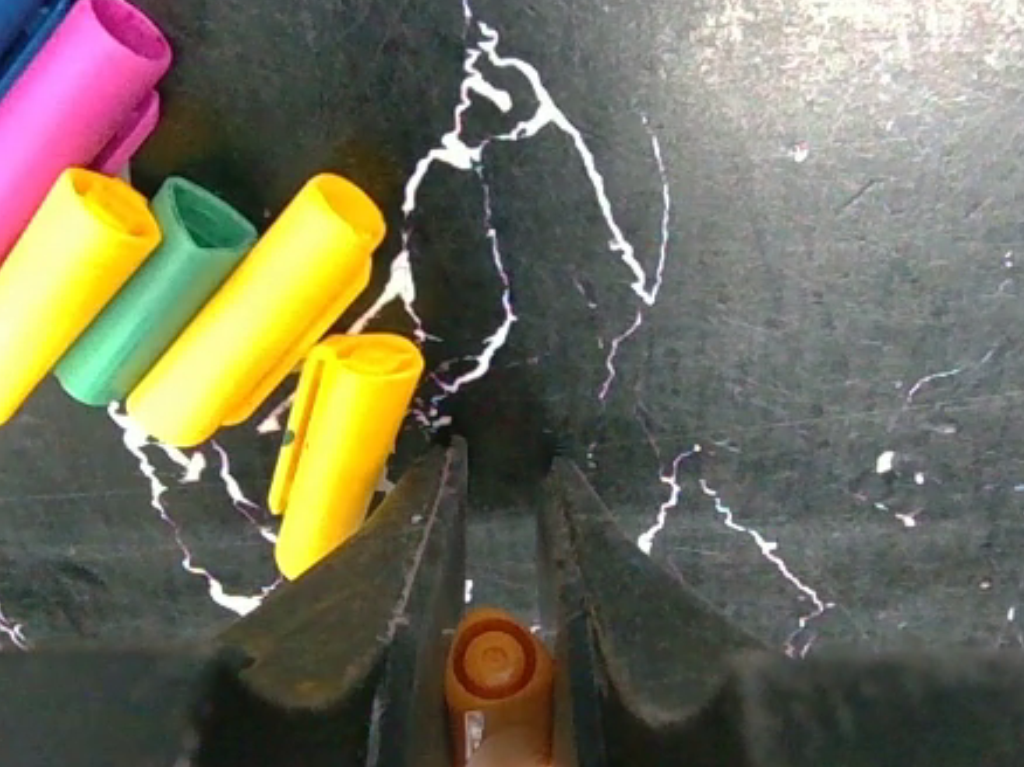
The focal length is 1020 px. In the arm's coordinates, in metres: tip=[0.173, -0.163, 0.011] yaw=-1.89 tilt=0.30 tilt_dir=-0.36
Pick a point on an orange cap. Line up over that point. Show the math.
Orange cap: pixel (501, 662)
Going straight down, the gripper lands at: (501, 478)
Error right in the image ≈ 0.001 m
Error up in the image ≈ 0.003 m
Image right, in the arm's axes = (cos(yaw), sin(yaw)) = (cos(-1.89), sin(-1.89)) = (-0.314, -0.949)
Image up, in the arm's axes = (-sin(yaw), cos(yaw)) = (0.949, -0.314)
Move = error right × image right + error up × image up = 0.001 × (-0.314, -0.949) + 0.003 × (0.949, -0.314) = (0.003, -0.002) m
Target = tip + move = (0.173, -0.163) + (0.003, -0.002) = (0.176, -0.165) m
Distance to move = √(0.003² + (-0.002)²) = 0.004 m
Lined up before moving (within 0.02 m)? 0.004 < 0.02, so yes
